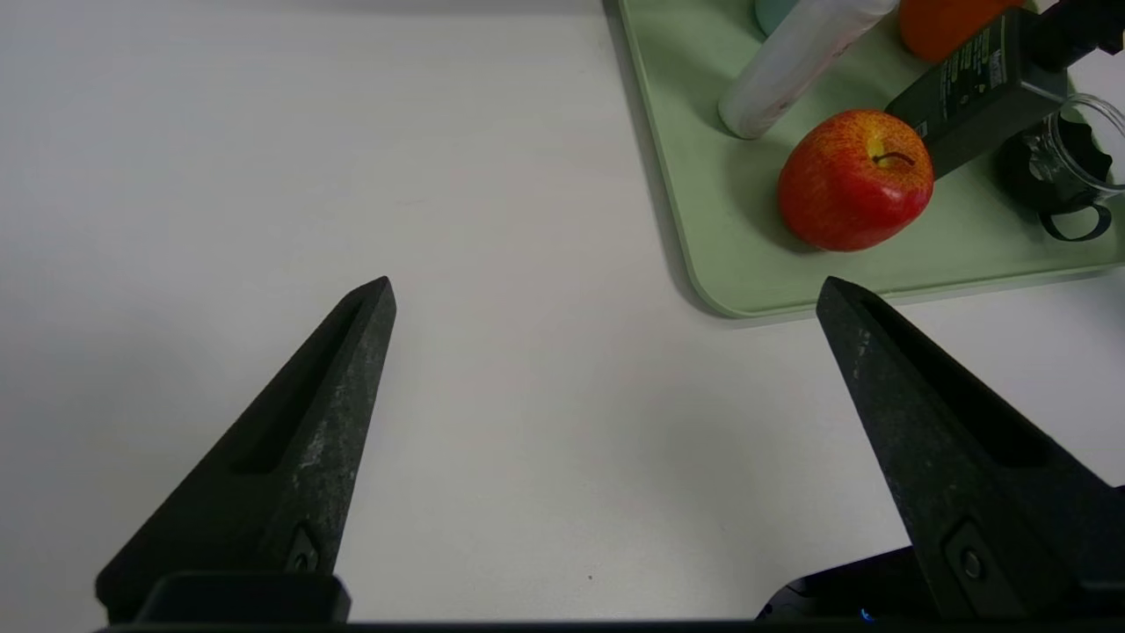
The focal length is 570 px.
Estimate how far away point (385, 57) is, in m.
0.339
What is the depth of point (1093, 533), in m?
0.067
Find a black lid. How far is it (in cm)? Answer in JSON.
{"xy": [1079, 27], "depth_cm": 28.6}
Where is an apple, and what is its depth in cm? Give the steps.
Position in the image: (857, 172)
Opposite edges: (811, 130), (895, 233)
Apparent size = √((895 - 811)² + (233 - 130)²) = 133 px
Actual size ≈ 7.4 cm
Distance from the camera = focal length · actual size / apparent size = 570 · 7.4 / 133 = 31.7 cm
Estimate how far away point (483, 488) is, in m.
0.280
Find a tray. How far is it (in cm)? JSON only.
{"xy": [974, 243], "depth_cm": 39.6}
